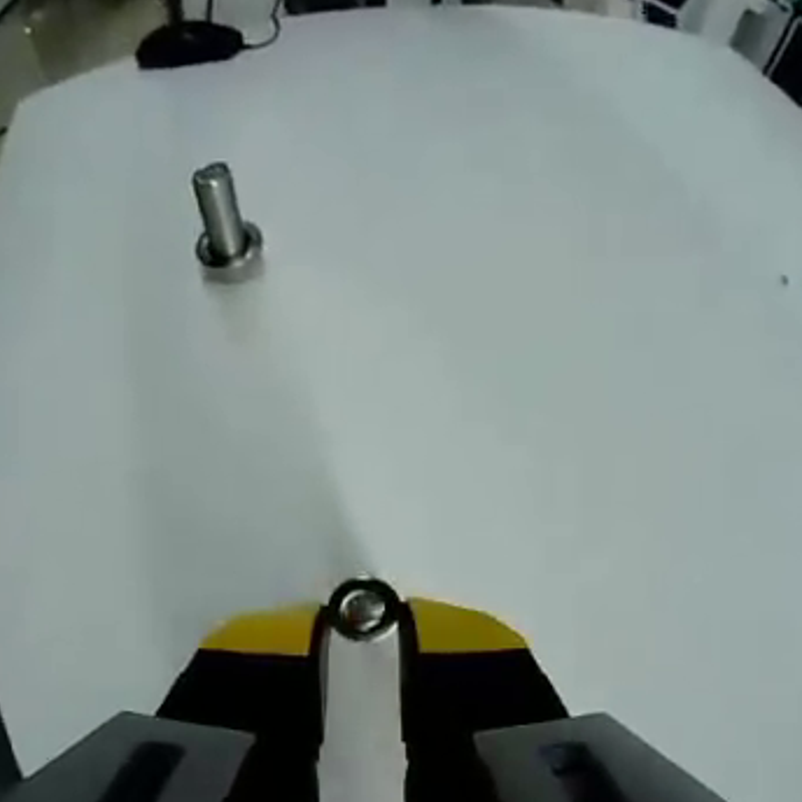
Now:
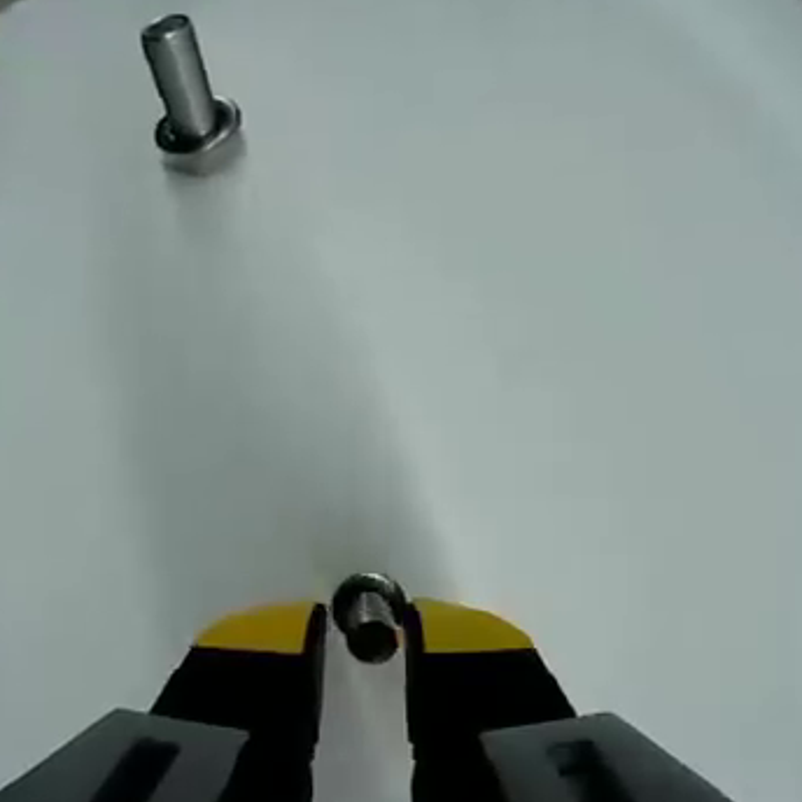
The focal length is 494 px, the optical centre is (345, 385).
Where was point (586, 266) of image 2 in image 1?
[519, 361]
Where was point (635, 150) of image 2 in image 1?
[570, 261]
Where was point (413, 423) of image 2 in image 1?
[386, 477]
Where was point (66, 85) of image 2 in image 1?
[107, 184]
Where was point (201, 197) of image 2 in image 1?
[229, 301]
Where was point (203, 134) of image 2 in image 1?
[233, 253]
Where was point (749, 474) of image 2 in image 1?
[654, 514]
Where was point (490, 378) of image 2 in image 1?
[442, 446]
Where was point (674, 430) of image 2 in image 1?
[586, 482]
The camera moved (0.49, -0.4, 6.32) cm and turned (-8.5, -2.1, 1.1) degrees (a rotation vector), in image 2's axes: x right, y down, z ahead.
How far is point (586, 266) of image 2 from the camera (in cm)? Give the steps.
Match in image 1: (519, 361)
Lens distortion: too large to triangulate
Depth: about 16.7 cm
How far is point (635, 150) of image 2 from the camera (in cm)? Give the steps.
Match in image 1: (570, 261)
Lens distortion: too large to triangulate
Depth: about 18.7 cm
